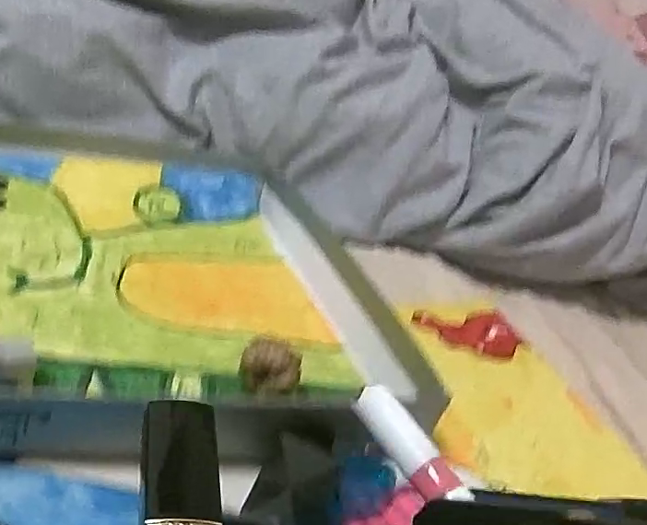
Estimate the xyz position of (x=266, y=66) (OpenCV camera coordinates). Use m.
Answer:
(-0.036, -0.144, 0.493)

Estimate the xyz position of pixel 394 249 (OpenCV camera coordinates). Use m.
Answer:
(0.055, -0.011, 0.529)

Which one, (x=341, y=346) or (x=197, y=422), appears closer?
(x=197, y=422)

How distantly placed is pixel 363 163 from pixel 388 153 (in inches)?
0.82

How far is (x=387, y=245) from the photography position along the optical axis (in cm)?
52.8

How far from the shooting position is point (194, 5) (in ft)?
1.587

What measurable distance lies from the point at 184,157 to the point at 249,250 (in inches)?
3.37

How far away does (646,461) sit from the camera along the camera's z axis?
0.399m

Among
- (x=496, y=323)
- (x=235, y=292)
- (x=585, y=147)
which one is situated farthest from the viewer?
(x=585, y=147)

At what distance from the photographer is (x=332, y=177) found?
19.81 inches

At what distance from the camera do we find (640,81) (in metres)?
0.595

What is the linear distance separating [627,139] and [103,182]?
1.413 ft

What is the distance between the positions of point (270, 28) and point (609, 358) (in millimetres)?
363

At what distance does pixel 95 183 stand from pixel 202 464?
1.022 ft

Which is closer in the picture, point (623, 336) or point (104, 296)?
point (104, 296)

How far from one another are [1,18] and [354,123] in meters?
0.257

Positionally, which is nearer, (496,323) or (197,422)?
(197,422)

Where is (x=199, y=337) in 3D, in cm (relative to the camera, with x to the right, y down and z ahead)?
(-6.0, 3.6, 33.3)

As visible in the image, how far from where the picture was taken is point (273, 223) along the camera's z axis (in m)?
0.471

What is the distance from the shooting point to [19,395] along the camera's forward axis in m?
0.207

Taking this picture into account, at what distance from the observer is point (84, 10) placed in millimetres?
443

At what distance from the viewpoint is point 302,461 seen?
0.255 meters

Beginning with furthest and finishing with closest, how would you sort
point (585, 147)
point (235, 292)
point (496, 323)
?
point (585, 147)
point (496, 323)
point (235, 292)
